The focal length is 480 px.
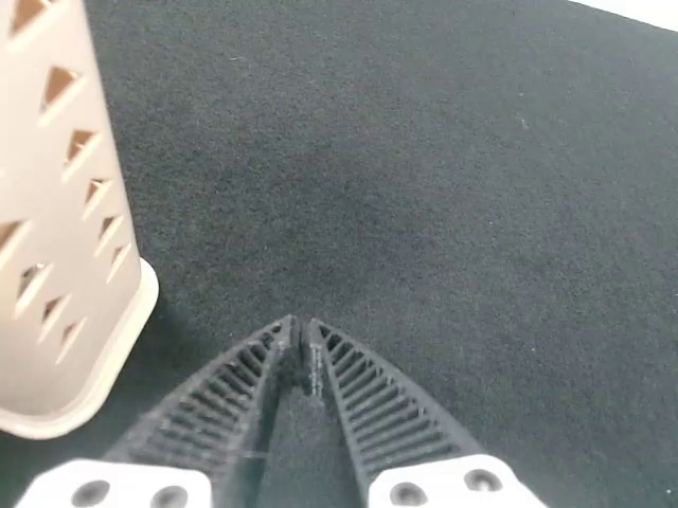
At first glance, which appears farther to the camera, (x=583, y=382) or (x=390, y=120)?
(x=390, y=120)

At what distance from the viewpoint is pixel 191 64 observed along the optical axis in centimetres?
27.0

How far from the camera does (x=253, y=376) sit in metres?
0.109

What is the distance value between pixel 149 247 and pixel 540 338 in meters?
0.184

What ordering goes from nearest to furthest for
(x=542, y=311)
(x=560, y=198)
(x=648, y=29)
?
(x=542, y=311) → (x=560, y=198) → (x=648, y=29)

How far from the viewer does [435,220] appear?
252mm

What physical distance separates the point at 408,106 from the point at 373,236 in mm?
103

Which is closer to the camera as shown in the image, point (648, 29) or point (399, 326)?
point (399, 326)

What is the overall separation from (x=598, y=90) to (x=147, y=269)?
331 millimetres

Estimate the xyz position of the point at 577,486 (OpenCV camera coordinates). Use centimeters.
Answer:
(10.0, 9.8, 19.7)

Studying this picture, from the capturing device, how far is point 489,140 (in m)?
0.296

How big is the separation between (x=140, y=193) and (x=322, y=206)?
8.5cm

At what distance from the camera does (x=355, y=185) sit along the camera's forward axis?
0.251m

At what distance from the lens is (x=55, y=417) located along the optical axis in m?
0.168

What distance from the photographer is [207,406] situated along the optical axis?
0.097 m

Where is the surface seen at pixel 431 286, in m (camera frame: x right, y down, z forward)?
(0.047, 0.019, 0.230)

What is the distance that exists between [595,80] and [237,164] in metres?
0.279

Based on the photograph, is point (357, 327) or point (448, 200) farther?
point (448, 200)

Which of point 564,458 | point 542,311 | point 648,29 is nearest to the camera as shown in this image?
point 564,458

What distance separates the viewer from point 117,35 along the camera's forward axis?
268 millimetres

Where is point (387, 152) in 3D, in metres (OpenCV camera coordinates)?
(0.030, -0.053, 0.270)

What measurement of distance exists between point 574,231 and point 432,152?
0.298ft

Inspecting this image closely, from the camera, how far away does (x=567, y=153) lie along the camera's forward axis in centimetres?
30.6
